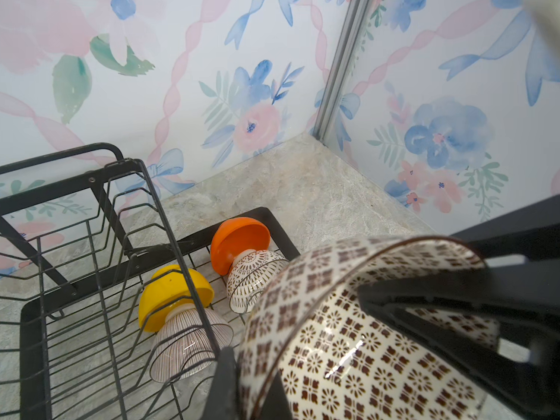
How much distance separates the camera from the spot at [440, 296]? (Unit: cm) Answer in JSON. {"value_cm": 11}
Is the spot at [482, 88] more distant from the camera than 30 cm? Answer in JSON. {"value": true}
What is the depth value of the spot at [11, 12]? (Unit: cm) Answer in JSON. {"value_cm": 24}
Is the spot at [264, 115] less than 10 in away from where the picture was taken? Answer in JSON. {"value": false}
